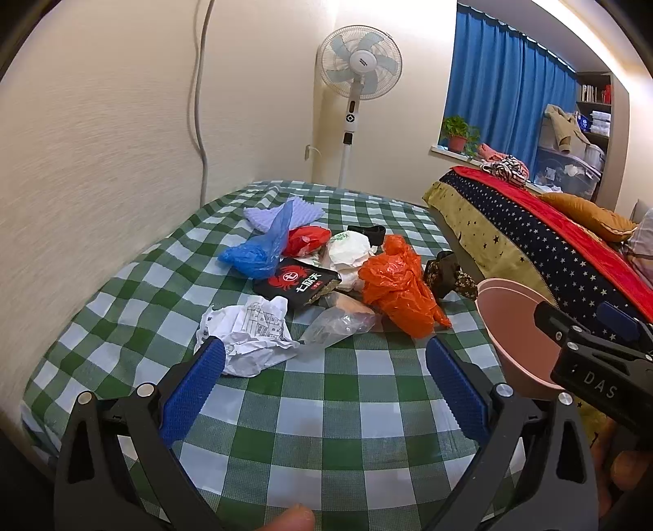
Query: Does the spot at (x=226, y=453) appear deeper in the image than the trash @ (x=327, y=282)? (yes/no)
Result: no
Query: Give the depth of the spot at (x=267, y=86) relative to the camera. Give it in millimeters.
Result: About 557 mm from the camera.
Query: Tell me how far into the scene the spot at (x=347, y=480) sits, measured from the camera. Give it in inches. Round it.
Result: It's 5 in away.
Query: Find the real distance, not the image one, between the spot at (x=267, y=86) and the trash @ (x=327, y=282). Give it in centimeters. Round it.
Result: Somewhere around 62 cm.
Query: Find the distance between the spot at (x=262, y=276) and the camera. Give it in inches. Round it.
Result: About 11 in from the camera.
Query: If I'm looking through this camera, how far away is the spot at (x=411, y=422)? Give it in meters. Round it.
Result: Maybe 0.16 m.
